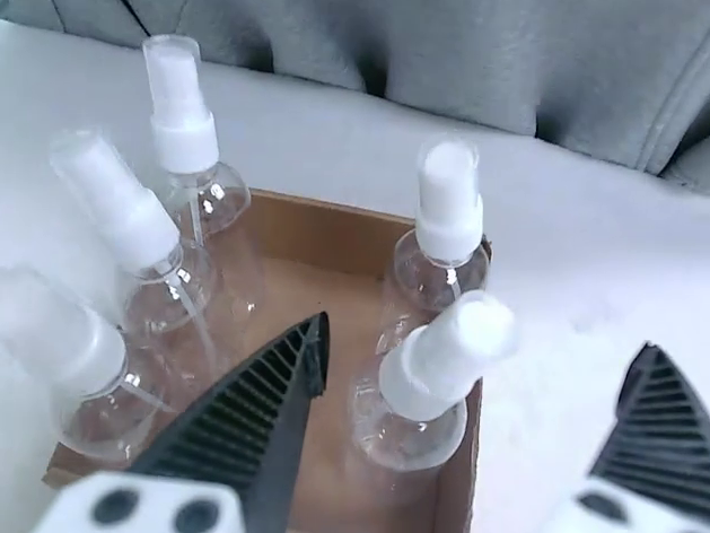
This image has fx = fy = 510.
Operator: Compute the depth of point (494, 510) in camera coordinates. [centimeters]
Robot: 24.4 centimeters.
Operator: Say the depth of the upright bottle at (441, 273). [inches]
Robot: 7.2 inches.
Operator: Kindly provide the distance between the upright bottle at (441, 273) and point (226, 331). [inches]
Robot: 5.3 inches.
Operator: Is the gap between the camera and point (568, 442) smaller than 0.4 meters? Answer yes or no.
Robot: Yes.
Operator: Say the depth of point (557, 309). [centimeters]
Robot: 31.5 centimeters.
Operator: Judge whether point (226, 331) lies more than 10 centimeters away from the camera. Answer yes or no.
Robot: Yes.
